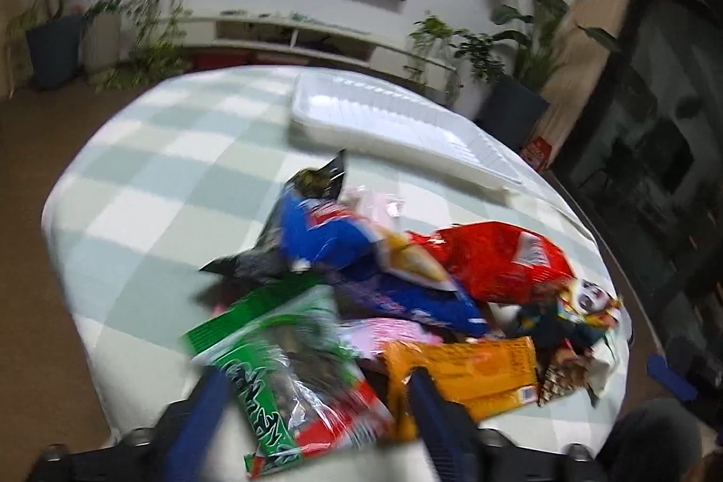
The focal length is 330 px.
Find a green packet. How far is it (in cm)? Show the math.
Pixel: (309, 403)
Endpoints: (248, 294), (323, 454)
Apparent span = √((323 - 248)² + (454 - 294)²) = 177 px
Real span ≈ 7.7 cm
Depth = focal length · real span / apparent span = 330 · 7.7 / 177 = 14.4 cm
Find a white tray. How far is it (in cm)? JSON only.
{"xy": [356, 111], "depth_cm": 41.1}
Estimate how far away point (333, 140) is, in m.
0.301
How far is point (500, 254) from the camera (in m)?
0.192
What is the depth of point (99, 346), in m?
0.150
